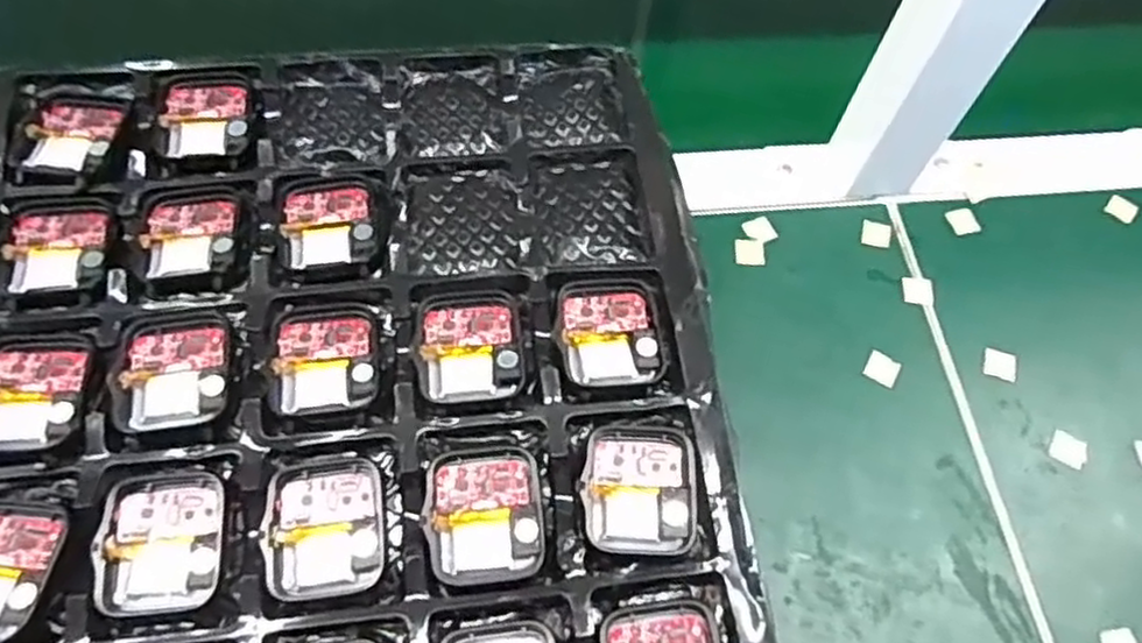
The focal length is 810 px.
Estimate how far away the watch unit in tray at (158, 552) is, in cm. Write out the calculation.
Edges: (158, 473), (158, 614)
True size ≈ 4.4 cm
Size in the image = 614 - 473 = 141 px
Distance = focal length · true size / size in the image = 810 · 4.4 / 141 = 25.3 cm
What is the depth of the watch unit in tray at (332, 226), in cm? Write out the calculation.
Edges: (278, 224), (386, 224)
True size ≈ 4.1 cm
Size in the image = 386 - 278 = 108 px
Distance = focal length · true size / size in the image = 810 · 4.1 / 108 = 30.7 cm
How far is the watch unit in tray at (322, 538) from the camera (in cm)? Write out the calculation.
Edges: (322, 461), (322, 598)
True size ≈ 4.4 cm
Size in the image = 598 - 461 = 137 px
Distance = focal length · true size / size in the image = 810 · 4.4 / 137 = 26.0 cm
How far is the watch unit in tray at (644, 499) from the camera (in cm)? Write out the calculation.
Edges: (637, 427), (637, 554)
True size ≈ 4.2 cm
Size in the image = 554 - 427 = 127 px
Distance = focal length · true size / size in the image = 810 · 4.2 / 127 = 26.8 cm
